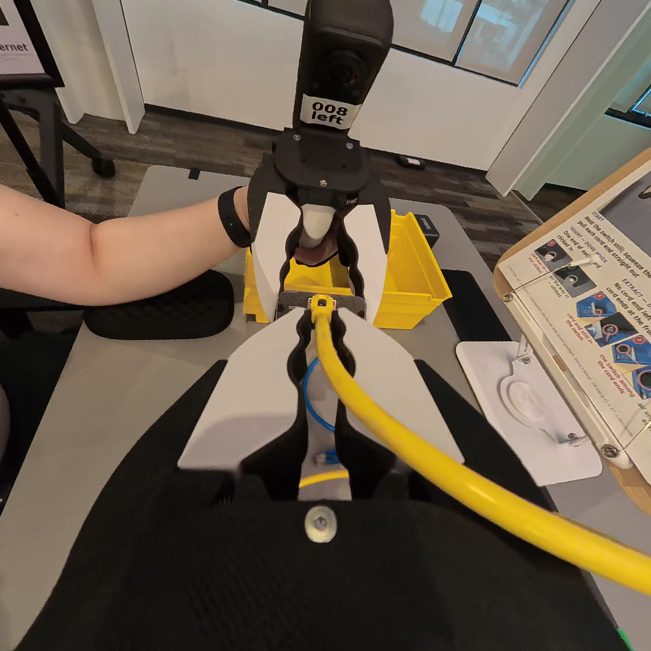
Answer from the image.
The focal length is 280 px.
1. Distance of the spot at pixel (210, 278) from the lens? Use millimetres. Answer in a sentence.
The depth of the spot at pixel (210, 278) is 436 millimetres.
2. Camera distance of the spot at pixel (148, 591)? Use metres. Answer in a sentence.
Seen from the camera, the spot at pixel (148, 591) lies at a depth of 0.042 metres.
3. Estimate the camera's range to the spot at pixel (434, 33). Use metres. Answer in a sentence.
From where the picture was taken, the spot at pixel (434, 33) is about 2.212 metres away.
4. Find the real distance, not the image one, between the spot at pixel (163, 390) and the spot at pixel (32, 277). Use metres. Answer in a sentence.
The direct distance between the spot at pixel (163, 390) and the spot at pixel (32, 277) works out to 0.177 metres.
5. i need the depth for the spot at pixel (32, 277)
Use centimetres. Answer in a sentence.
From where the picture was taken, the spot at pixel (32, 277) is about 29.7 centimetres away.
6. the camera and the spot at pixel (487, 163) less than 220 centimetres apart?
No.
